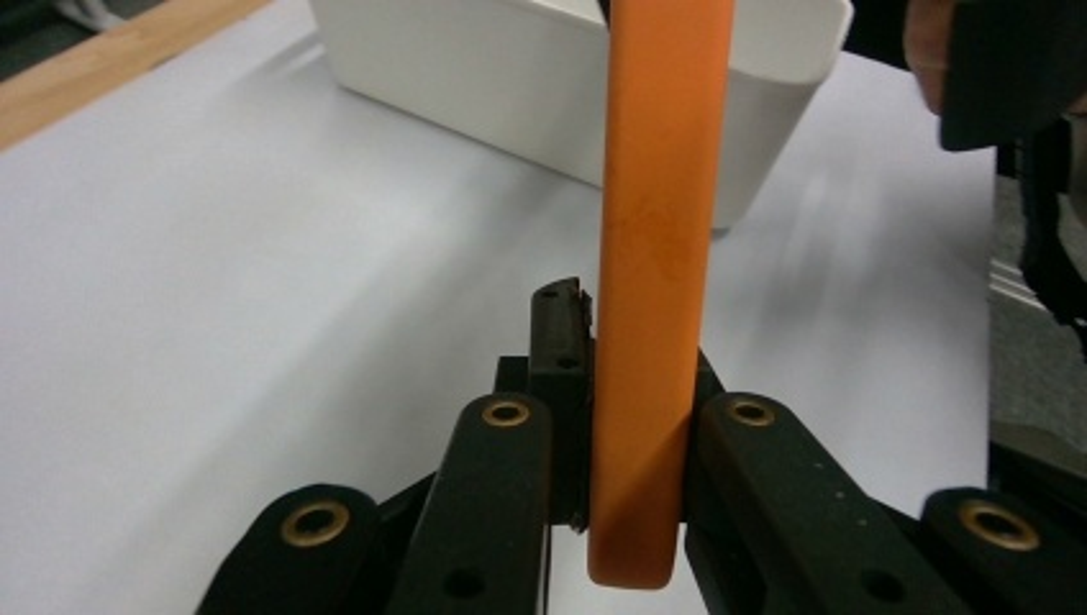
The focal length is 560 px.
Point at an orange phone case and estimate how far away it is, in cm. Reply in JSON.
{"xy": [670, 34], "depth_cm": 6.6}
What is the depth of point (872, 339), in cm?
26.8
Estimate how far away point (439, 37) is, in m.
0.279
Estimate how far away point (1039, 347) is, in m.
1.181
